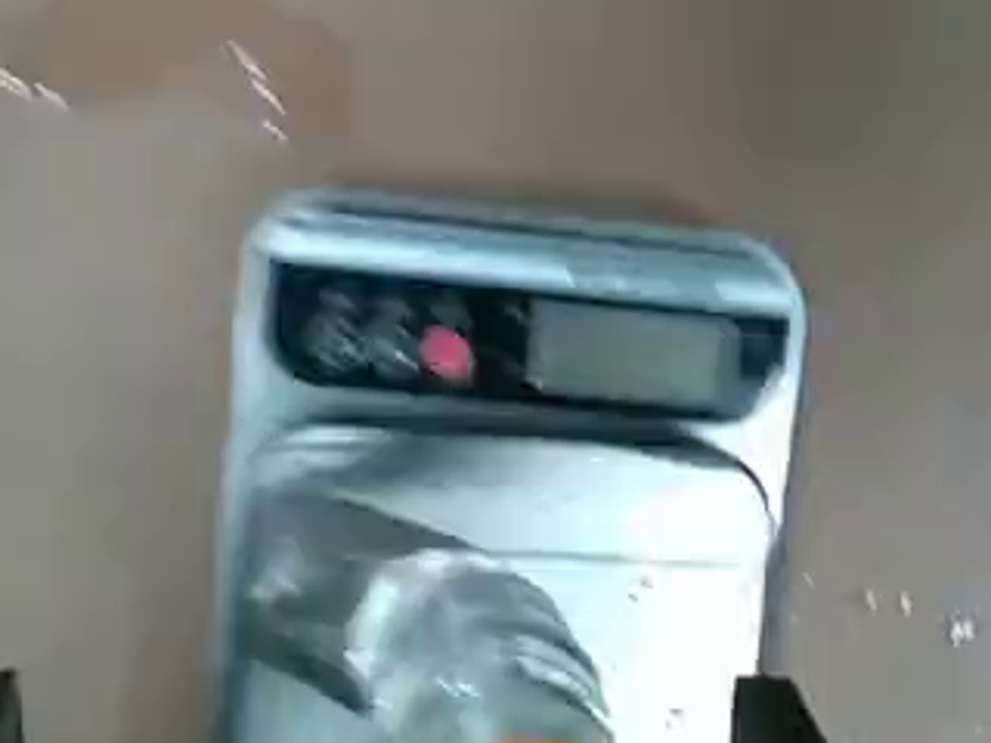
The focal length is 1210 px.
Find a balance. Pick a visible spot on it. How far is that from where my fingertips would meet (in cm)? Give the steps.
Where the fingertips would meet: pixel (384, 695), depth: about 15.6 cm
Balance: pixel (515, 419), depth: about 32.5 cm
Forward = object depth - fingertip depth = 32.5 - 15.6 = 16.9 cm
Right of the fingertips: about 2.6 cm
Down from the fingertips: about -2.0 cm
Total distance = sqrt(forward^2 + right^2 + down^2) = sqrt(16.9^2 + 2.6^2 + (-2.0)^2) = 17.2 cm
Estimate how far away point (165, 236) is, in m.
0.33
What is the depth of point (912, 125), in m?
0.34
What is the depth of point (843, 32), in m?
0.34
